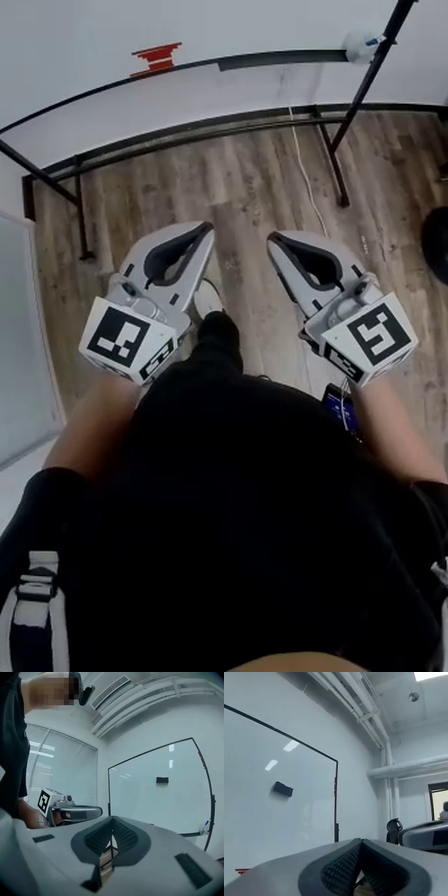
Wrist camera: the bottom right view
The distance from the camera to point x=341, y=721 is 180 centimetres.
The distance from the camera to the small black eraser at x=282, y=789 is 64 centimetres.
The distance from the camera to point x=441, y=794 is 161 centimetres.
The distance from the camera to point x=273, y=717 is 95 centimetres.
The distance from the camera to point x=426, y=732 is 178 centimetres.
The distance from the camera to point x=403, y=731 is 214 centimetres.
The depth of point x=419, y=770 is 165 centimetres.
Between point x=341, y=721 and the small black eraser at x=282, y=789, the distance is 168 centimetres.
